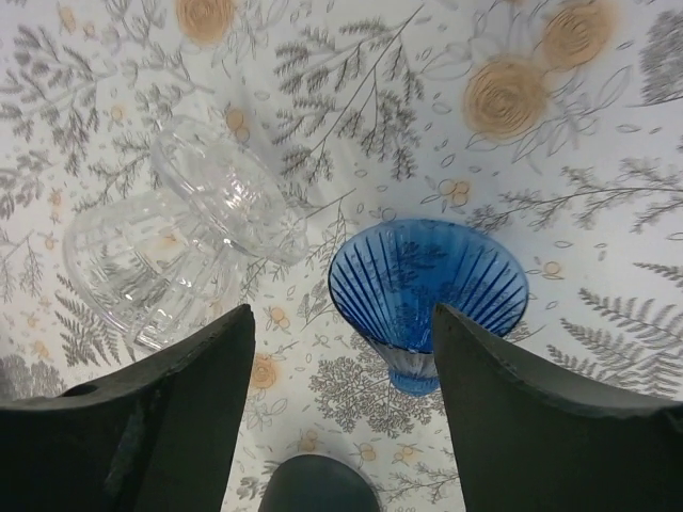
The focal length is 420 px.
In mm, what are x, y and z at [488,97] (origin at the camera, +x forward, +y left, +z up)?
(214, -73, 84)

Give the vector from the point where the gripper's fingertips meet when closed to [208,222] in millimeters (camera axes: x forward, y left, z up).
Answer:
(34, 58, 36)

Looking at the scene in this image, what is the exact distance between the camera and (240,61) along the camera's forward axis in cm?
24.9

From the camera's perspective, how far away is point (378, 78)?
228 millimetres

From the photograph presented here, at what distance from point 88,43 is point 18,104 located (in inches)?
3.34

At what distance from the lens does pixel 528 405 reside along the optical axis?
0.230ft

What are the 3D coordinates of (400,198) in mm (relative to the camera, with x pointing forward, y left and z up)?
(242, -32, 36)

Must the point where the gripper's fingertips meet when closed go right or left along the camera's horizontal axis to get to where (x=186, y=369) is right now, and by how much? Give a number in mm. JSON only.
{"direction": "left", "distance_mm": 32}

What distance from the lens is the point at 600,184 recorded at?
209 millimetres

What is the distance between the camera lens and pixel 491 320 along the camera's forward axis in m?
0.23

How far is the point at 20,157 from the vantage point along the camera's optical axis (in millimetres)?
326

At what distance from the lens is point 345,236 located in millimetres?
260

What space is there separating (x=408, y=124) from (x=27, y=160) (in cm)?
30.0

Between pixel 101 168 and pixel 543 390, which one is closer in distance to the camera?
pixel 543 390

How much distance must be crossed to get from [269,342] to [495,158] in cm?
19.3

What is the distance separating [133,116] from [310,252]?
154 millimetres

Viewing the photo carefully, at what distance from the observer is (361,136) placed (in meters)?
0.24

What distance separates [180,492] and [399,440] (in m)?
0.23

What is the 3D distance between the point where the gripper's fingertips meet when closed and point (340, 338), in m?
0.14

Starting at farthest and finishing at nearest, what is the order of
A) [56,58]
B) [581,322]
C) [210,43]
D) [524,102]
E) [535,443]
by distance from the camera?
[56,58]
[210,43]
[581,322]
[524,102]
[535,443]

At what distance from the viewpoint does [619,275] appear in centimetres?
21.7

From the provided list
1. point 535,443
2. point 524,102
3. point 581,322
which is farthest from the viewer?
point 581,322

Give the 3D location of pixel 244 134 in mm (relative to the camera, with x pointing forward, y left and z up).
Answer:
(262, 63, 79)

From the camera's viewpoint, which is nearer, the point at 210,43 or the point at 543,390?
the point at 543,390

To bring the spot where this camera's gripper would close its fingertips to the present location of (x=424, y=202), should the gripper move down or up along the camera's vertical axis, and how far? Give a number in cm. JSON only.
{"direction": "up", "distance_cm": 5.3}

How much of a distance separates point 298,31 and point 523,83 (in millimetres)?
126

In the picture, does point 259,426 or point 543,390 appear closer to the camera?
point 543,390
